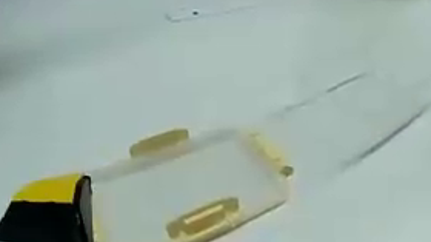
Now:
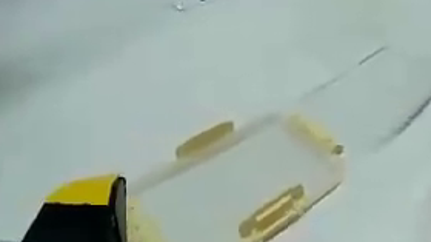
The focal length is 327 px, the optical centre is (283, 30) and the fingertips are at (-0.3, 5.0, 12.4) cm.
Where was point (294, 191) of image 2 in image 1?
[227, 203]
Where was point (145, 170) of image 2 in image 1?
[104, 164]
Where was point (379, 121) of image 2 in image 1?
[344, 145]
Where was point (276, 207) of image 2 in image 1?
[205, 214]
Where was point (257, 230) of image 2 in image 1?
[186, 233]
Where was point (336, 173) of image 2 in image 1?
[281, 192]
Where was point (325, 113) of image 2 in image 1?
[284, 134]
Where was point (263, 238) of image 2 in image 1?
[194, 241]
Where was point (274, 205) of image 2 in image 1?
[204, 212]
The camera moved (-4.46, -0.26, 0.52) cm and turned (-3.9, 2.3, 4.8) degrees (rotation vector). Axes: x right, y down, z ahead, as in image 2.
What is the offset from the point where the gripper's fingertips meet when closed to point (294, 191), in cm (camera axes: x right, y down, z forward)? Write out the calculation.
Match in image 1: (227, 203)
Lens distortion: too large to triangulate
Depth ≈ 21.9 cm
Right of the camera ≈ 0.9 cm
Down from the camera ≈ 11.8 cm
From the fingertips = (right, down, depth) - fingertips = (0.9, 11.8, 21.9) - (-0.3, 5.0, 12.4) = (1.2, 6.8, 9.5) cm
Between the fingers? no
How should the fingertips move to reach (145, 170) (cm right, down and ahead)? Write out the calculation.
Match in image 1: (104, 164)
Lens distortion: too large to triangulate
Depth ≈ 26.3 cm
Right of the camera ≈ -12.7 cm
Down from the camera ≈ 12.9 cm
From the fingertips = (right, down, depth) - fingertips = (-12.7, 12.9, 26.3) - (-0.3, 5.0, 12.4) = (-12.4, 7.9, 13.9) cm
Between the fingers? no
